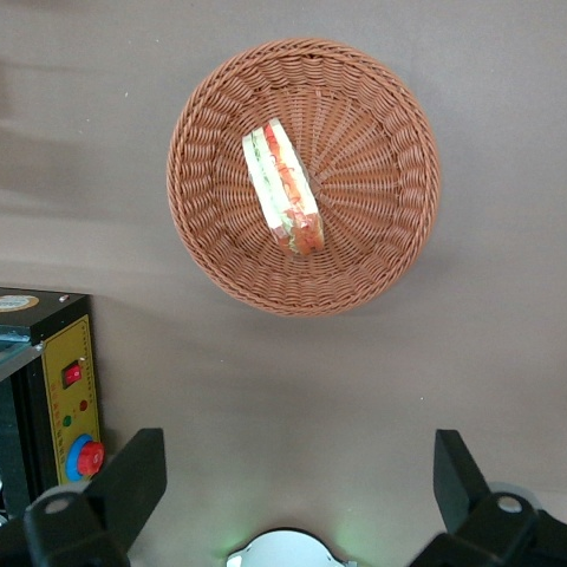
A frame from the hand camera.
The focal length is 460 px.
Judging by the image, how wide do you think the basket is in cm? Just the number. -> 29.2
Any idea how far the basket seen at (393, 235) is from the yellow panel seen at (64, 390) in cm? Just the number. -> 43.3
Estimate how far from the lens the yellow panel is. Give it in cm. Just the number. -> 54.4
